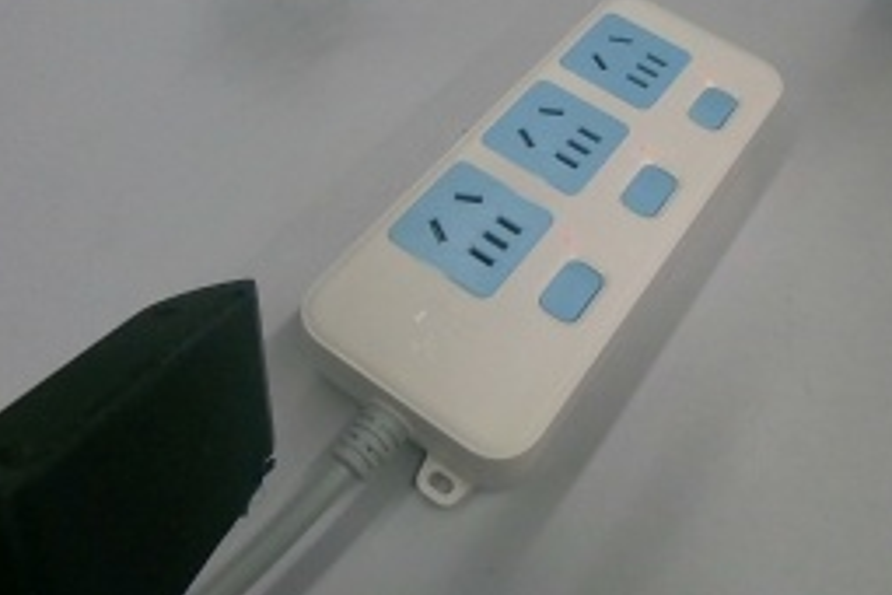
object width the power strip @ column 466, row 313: 0.074 meters.
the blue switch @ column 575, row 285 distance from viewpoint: 0.204 meters.
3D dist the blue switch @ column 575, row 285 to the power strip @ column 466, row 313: 0.030 meters.
